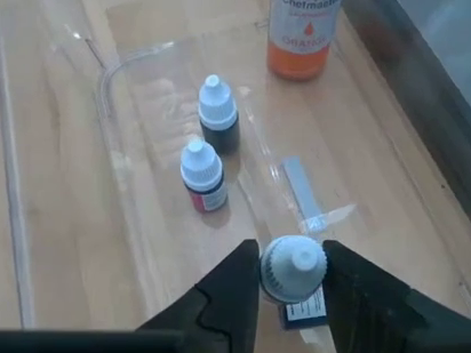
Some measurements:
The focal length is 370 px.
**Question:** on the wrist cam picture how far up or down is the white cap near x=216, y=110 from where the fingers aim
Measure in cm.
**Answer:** up: 3.8 cm

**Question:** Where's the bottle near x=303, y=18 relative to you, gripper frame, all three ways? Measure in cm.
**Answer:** right: 1.3 cm, up: 7.6 cm and forward: 8.8 cm

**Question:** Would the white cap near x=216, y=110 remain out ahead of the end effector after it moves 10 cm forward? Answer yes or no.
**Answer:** no

